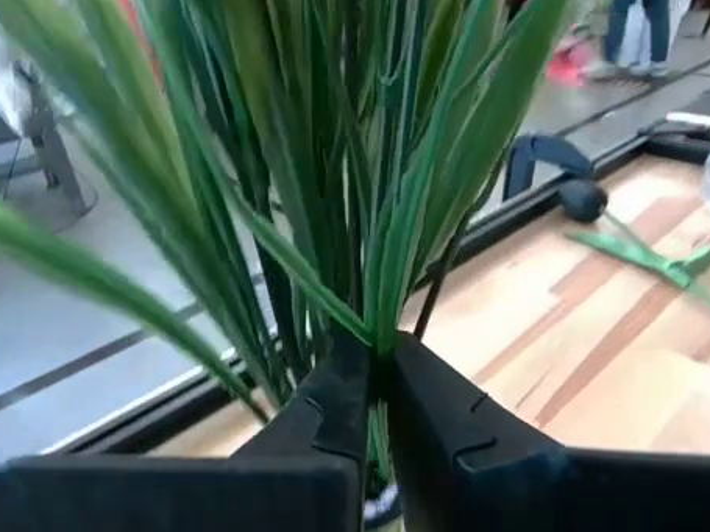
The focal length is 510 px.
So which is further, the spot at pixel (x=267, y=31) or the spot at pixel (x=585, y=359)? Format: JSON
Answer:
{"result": "spot at pixel (x=585, y=359)"}
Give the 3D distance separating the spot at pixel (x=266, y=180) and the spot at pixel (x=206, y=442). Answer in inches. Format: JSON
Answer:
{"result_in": 9.1}
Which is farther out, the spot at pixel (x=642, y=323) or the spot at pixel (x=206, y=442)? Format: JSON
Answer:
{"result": "spot at pixel (x=642, y=323)"}
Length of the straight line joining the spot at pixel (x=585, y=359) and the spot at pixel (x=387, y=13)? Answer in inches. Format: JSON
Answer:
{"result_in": 11.9}
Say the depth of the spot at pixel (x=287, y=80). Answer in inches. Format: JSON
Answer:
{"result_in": 3.8}
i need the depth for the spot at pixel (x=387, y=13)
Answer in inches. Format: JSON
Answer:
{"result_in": 3.7}
